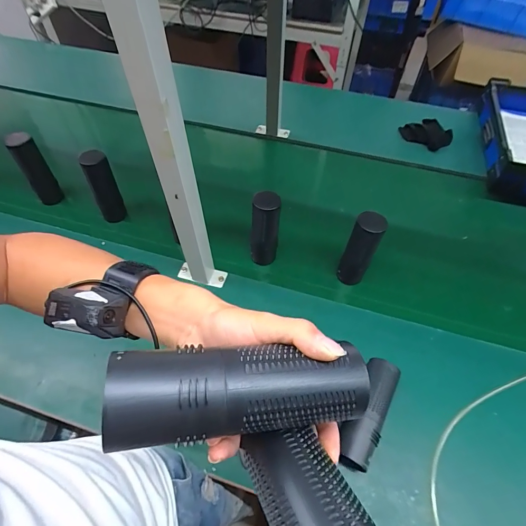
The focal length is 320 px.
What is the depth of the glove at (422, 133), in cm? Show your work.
Endpoints: (399, 126), (447, 146)
Actual size ≈ 15.6 cm
Size in the image = √((447 - 399)² + (146 - 126)²) = 52 px
Depth = focal length × actual size / size in the image = 320 × 15.6 / 52 = 96.0 cm
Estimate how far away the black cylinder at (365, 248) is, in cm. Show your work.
Endpoints: (378, 213), (343, 283)
Actual size ≈ 15.5 cm
Size in the image = √((378 - 343)² + (283 - 213)²) = 78 px
Depth = focal length × actual size / size in the image = 320 × 15.5 / 78 = 63.6 cm
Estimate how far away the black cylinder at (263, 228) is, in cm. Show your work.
Endpoints: (267, 190), (263, 265)
Actual size ≈ 15.5 cm
Size in the image = √((267 - 263)² + (265 - 190)²) = 75 px
Depth = focal length × actual size / size in the image = 320 × 15.5 / 75 = 66.1 cm
